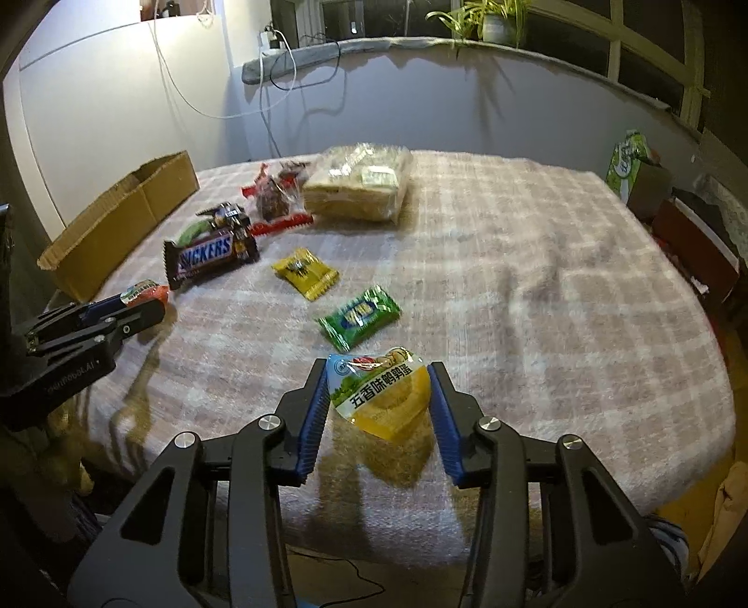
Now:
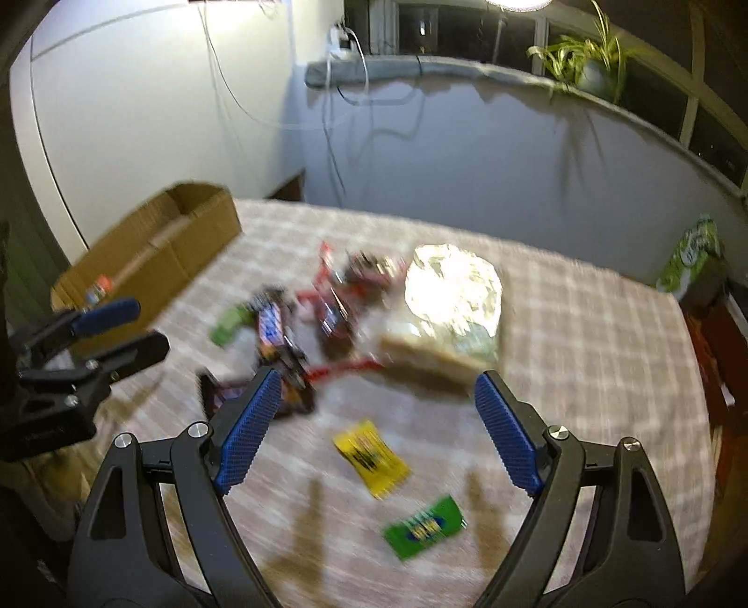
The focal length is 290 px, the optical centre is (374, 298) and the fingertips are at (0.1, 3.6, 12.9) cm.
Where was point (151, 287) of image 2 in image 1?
[125, 224]
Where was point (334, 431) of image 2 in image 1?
[272, 264]
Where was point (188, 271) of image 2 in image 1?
[157, 218]
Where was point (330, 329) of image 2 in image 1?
[267, 200]
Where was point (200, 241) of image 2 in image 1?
[165, 188]
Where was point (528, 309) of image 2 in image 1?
[437, 179]
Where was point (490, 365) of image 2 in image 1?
[394, 190]
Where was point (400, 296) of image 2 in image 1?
[318, 164]
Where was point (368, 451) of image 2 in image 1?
[299, 262]
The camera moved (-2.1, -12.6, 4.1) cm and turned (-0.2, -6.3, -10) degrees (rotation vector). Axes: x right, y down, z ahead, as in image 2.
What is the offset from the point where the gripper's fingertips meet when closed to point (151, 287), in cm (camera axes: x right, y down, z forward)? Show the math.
In image 1: (125, 224)
Lens distortion: too large to triangulate
Depth ≈ 23.4 cm
Right of the camera ≈ -22.9 cm
Down from the camera ≈ -1.1 cm
From the fingertips = (right, down, depth) − fingertips = (-22.9, -1.1, 23.4) − (0.1, 3.6, 12.9) = (-23.0, -4.7, 10.5) cm
Between the fingers? no
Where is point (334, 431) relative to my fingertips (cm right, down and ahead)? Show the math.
In image 1: (272, 264)
Lens distortion: too large to triangulate
Depth ≈ 18.0 cm
Right of the camera ≈ -2.7 cm
Down from the camera ≈ 9.0 cm
From the fingertips = (right, down, depth) − fingertips = (-2.7, 9.0, 18.0) − (0.1, 3.6, 12.9) = (-2.8, 5.4, 5.1) cm
Between the fingers? no
